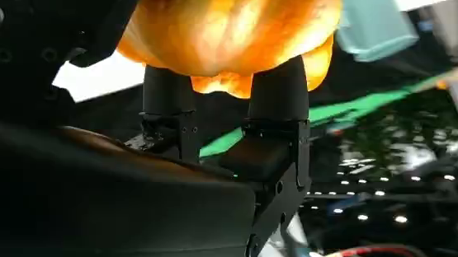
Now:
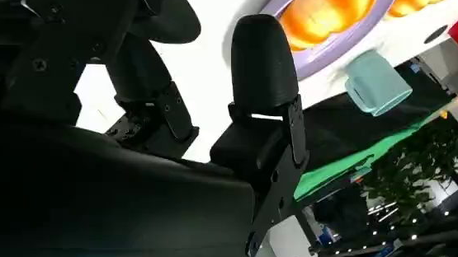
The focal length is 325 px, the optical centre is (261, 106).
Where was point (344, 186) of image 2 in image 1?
[321, 135]
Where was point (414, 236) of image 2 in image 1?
[380, 193]
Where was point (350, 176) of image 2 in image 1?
[328, 127]
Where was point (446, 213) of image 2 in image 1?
[415, 178]
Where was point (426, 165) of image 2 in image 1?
[407, 130]
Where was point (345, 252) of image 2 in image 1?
[313, 194]
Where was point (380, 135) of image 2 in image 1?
[368, 90]
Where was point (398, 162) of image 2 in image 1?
[382, 123]
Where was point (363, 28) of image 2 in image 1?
out of view
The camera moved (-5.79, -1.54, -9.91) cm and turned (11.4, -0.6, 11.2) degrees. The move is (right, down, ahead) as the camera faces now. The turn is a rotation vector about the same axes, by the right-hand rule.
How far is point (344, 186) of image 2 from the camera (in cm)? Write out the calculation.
In image 1: (321, 135)
Lens distortion: small
Corrected for the turn = (321, 135) rotated by (-11.4, 0.6, -11.2) degrees = (338, 189)
Shift in x = 338 - 344 = -6 px, too small to triangulate
Depth by eye ≈ 152.4 cm
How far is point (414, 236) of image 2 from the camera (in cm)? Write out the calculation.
In image 1: (380, 193)
Lens distortion: small
Corrected for the turn = (380, 193) rotated by (-11.4, 0.6, -11.2) degrees = (415, 239)
Shift in y = 239 - 236 = 3 px, too small to triangulate
Depth by eye ≈ 415.0 cm
